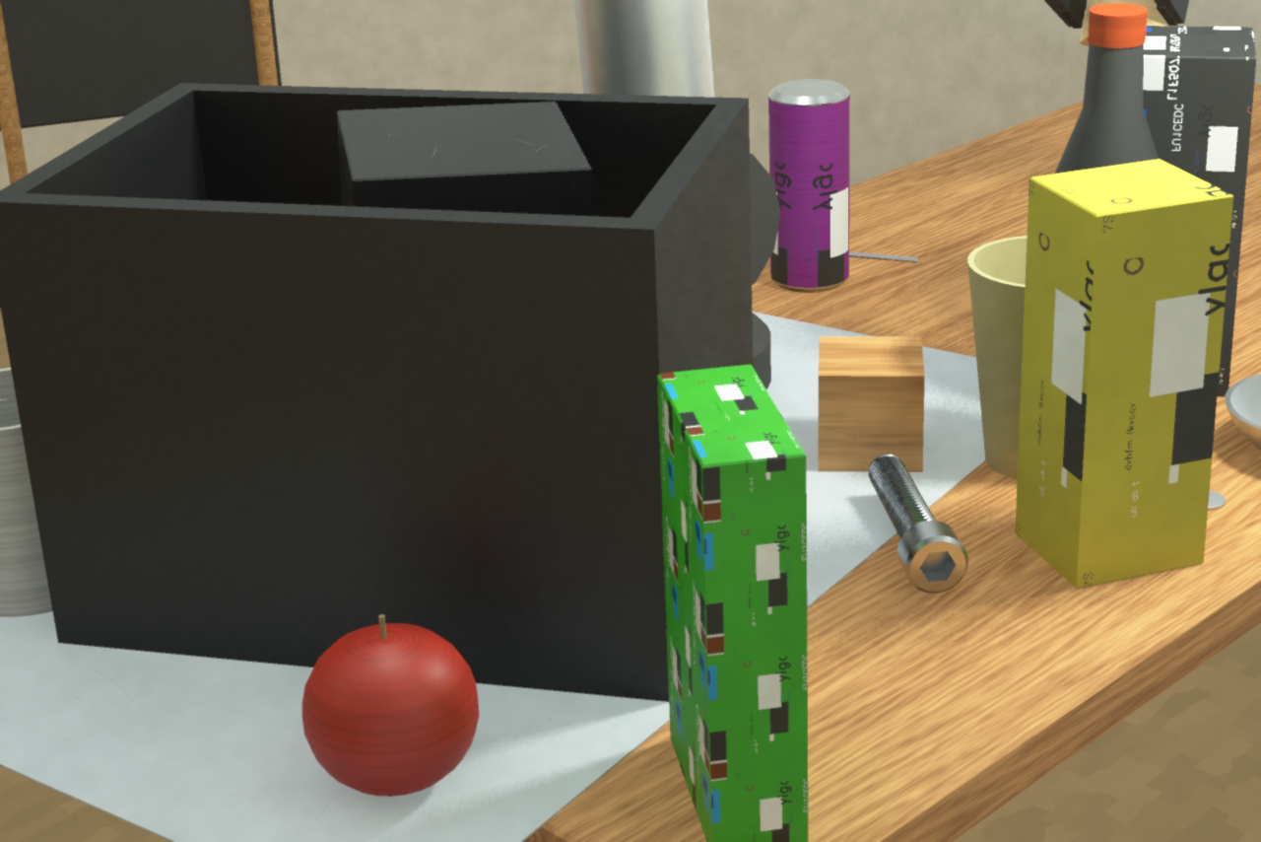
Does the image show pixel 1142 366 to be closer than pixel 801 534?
No

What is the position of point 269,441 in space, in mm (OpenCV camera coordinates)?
(-159, 9, 916)

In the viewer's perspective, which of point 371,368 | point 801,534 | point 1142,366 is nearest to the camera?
point 801,534

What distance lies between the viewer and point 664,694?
920 mm

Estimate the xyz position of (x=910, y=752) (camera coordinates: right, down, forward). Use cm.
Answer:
(11.8, 14.0, 87.8)

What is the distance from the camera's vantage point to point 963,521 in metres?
1.073

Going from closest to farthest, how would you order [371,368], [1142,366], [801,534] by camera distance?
[801,534]
[371,368]
[1142,366]

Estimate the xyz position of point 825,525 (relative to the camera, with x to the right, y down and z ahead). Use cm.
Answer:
(10.1, 5.4, 107.3)

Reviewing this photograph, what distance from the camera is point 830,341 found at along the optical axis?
1154 millimetres

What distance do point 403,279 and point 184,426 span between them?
0.435 ft

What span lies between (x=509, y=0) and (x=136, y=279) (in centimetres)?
346.3

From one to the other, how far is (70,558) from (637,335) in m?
0.305

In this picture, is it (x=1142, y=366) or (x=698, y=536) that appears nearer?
(x=698, y=536)

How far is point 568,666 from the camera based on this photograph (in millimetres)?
926

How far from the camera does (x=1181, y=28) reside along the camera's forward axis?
1192 mm

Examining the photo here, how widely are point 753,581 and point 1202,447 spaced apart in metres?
0.325

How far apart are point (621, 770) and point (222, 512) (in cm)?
21.9

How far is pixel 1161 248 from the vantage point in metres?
0.943

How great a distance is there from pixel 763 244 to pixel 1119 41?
0.747 ft

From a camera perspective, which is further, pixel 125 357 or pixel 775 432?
pixel 125 357

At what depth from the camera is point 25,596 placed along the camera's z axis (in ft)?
3.322

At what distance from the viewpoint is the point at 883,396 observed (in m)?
1.111

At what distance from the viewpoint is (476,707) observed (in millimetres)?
856
